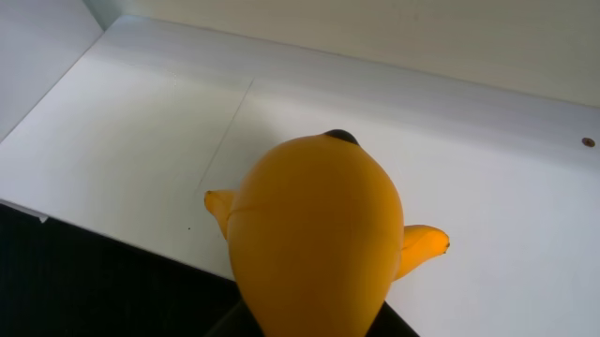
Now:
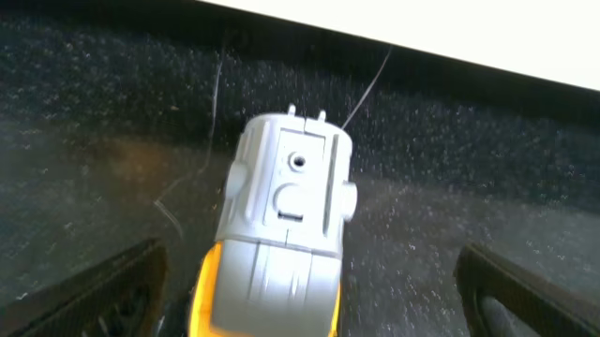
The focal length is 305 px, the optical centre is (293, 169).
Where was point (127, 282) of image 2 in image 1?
on the gripper
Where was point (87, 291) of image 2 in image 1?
on the gripper
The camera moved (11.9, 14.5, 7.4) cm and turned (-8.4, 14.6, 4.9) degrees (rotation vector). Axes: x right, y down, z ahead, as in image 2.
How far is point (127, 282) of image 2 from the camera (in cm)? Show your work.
In image 1: it moves with the camera, so can't triangulate
Depth by eye ≈ 8.6 cm
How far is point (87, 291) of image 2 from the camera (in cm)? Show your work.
In image 1: it moves with the camera, so can't triangulate
Depth by eye ≈ 7.1 cm
